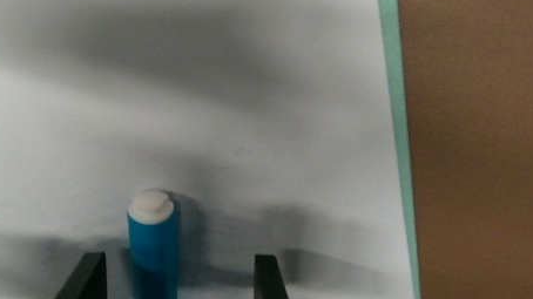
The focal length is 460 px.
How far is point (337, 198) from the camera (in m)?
0.16
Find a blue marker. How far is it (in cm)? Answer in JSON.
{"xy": [154, 217], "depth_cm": 14.8}
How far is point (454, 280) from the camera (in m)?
0.17
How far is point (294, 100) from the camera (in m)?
0.15
